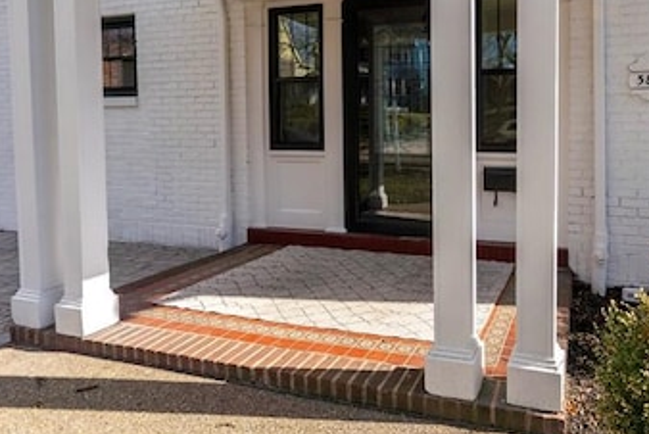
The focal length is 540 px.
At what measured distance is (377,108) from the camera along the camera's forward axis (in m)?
5.34

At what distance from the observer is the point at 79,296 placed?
12.3 ft

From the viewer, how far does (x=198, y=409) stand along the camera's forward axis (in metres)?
2.94

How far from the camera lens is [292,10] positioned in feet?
18.1

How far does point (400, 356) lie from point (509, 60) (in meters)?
2.87

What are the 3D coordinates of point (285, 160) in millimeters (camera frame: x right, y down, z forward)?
(-366, -619, 5800)

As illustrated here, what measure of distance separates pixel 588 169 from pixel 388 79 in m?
2.15

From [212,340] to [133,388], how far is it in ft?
1.51

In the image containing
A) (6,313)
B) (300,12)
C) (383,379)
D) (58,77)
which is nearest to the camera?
(383,379)

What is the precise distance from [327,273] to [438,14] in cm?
283

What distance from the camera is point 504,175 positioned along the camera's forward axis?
466 cm

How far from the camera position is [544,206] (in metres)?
2.26

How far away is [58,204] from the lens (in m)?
3.84

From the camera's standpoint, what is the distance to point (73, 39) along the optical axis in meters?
3.47

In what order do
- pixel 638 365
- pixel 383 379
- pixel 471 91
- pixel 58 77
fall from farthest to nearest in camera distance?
pixel 58 77 > pixel 383 379 > pixel 471 91 > pixel 638 365

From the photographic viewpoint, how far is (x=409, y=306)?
3841 millimetres

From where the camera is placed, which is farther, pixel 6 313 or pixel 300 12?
pixel 300 12

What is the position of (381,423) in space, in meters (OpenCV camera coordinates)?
(0.29, 0.94, 2.64)

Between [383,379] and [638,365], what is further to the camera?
[383,379]

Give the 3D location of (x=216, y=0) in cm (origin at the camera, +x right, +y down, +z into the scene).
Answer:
(-109, -227, 569)

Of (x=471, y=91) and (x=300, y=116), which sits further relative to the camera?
(x=300, y=116)

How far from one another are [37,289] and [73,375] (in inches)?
29.3

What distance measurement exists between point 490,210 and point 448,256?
98.0 inches
